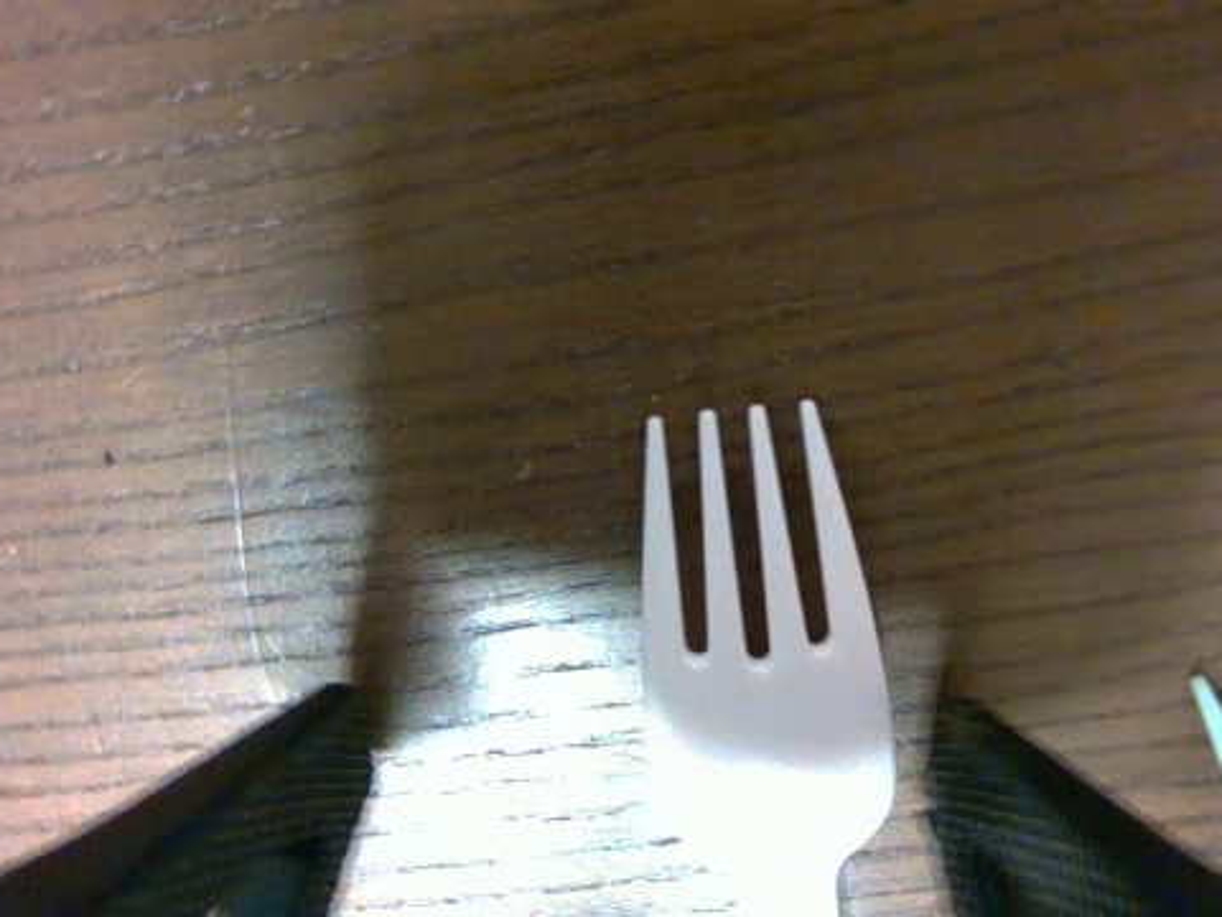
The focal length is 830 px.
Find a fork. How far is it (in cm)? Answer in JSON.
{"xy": [767, 727], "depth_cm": 8.5}
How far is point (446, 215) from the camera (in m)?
0.079
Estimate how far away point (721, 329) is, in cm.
8.1
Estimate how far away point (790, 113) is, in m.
0.075
